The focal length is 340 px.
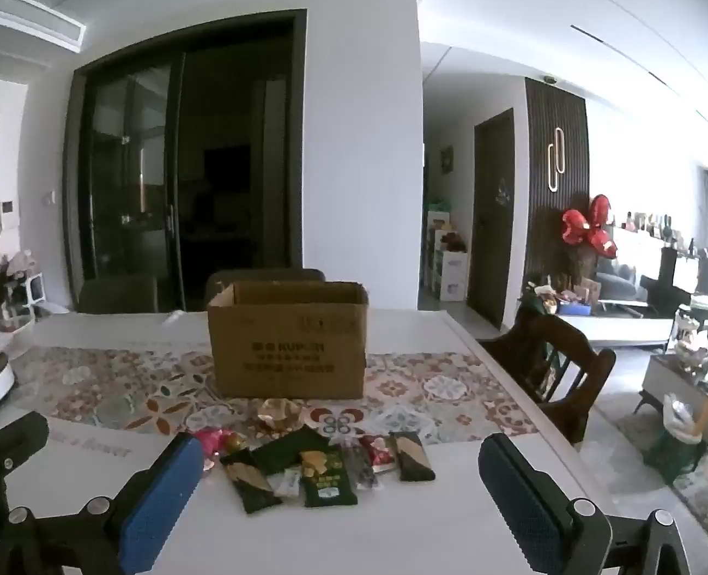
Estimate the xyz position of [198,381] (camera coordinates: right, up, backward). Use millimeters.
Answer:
(-272, -158, -524)

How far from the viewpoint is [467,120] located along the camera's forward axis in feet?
11.547

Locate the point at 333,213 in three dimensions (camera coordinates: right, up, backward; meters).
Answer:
(-0.097, 0.365, -1.634)

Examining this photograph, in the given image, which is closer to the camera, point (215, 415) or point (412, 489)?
point (412, 489)

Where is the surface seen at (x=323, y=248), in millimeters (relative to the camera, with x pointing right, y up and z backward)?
(-150, 197, -1666)

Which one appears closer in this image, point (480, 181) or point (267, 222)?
point (267, 222)

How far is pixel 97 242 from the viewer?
167.9 centimetres

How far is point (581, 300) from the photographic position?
2.283 m

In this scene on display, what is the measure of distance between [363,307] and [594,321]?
2641 mm

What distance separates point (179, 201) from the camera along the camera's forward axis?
5.565 ft

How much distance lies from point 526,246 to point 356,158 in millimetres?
1695

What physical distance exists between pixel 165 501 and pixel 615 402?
8.796ft

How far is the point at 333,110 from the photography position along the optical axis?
1.516m

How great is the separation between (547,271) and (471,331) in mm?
905

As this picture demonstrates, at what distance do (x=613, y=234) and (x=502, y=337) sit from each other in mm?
2609

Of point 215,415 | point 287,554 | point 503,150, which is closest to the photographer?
point 287,554

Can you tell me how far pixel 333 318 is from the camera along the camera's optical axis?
1.488 feet

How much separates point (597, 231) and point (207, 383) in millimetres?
2900

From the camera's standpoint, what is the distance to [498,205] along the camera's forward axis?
3.059 metres

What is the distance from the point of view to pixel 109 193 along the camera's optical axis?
5.316ft

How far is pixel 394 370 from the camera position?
1.935 feet

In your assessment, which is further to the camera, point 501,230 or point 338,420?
point 501,230

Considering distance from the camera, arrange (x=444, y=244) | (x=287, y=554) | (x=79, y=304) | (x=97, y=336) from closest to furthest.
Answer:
(x=287, y=554)
(x=97, y=336)
(x=79, y=304)
(x=444, y=244)
